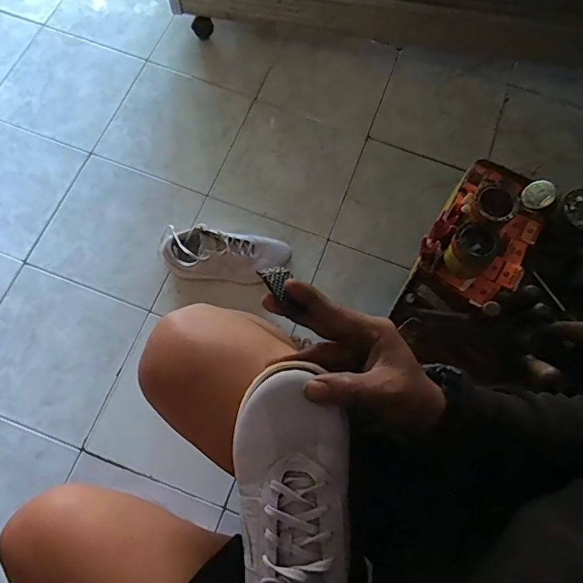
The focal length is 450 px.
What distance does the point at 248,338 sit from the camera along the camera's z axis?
445 millimetres

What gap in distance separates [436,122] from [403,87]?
126 mm

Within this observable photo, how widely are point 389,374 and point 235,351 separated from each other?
0.487 feet

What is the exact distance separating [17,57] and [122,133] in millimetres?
371

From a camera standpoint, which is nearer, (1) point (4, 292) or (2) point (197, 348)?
(2) point (197, 348)

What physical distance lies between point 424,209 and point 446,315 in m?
0.522

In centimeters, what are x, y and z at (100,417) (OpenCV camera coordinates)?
(-37.9, 25.0, 89.9)

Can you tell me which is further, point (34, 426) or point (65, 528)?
point (34, 426)

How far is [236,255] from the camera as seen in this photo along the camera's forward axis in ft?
3.049

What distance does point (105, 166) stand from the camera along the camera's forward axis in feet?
3.504

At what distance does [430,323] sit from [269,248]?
45.7 cm

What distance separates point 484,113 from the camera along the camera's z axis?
128.3cm

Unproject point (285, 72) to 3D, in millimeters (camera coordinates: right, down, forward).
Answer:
(-15, -557, 1150)

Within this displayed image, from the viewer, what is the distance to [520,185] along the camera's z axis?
676 millimetres

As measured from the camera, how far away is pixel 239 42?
117.3 cm

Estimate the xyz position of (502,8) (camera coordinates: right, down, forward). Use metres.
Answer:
(0.483, -0.647, 1.033)

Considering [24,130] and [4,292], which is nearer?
[4,292]

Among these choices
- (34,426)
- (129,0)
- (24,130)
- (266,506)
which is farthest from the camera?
(129,0)

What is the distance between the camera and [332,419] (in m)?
0.342

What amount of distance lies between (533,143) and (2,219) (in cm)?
131.9

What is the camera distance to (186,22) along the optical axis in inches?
45.97

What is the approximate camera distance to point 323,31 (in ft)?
3.709

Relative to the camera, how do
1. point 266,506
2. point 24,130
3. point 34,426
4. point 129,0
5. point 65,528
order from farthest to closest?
point 129,0 > point 24,130 > point 34,426 > point 65,528 > point 266,506
